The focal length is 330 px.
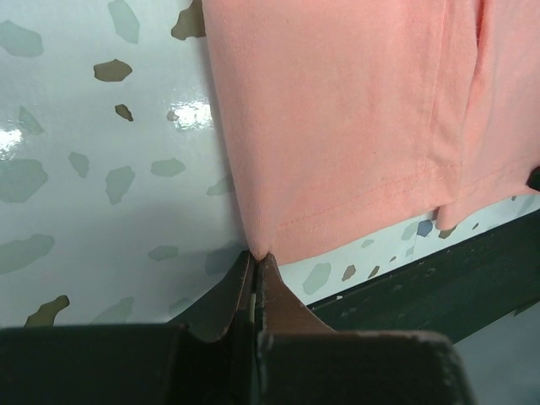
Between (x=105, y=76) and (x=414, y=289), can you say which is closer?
(x=105, y=76)

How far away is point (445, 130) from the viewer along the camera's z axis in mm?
163

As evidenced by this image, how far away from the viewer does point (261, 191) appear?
0.130 m

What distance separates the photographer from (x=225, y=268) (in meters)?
0.148

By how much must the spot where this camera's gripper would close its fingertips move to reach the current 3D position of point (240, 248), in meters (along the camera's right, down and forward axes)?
(-0.008, -0.005, -0.001)

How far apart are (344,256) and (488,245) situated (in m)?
0.139

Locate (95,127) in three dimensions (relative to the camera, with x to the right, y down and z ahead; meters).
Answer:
(-0.056, -0.024, 0.102)

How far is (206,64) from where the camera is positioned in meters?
0.109

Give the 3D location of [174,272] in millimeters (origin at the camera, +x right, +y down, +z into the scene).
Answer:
(-42, 28, 137)

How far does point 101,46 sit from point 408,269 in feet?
0.660

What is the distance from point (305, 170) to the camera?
138mm

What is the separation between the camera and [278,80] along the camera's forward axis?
0.116m

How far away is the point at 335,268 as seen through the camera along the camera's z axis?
182 millimetres

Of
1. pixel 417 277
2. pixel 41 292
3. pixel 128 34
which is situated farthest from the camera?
pixel 417 277

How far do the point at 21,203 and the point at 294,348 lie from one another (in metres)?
0.108

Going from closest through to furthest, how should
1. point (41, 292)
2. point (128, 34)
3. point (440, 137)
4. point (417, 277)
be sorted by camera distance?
point (128, 34)
point (41, 292)
point (440, 137)
point (417, 277)

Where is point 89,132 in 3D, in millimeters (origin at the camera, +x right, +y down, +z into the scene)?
(-58, -23, 102)

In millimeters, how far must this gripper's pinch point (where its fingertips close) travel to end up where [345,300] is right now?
76

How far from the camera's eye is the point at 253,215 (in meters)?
0.133

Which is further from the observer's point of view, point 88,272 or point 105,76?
point 88,272

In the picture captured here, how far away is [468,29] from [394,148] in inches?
2.35

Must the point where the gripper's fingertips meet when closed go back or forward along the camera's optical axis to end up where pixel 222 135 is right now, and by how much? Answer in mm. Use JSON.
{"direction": "back", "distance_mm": 27}

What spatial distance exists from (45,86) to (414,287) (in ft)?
0.738

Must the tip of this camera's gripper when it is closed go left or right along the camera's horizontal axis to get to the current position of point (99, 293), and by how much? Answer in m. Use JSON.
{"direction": "left", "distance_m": 0.060}

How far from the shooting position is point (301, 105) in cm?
12.5

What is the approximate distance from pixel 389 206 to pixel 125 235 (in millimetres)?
124

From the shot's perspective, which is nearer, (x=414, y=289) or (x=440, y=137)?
(x=440, y=137)
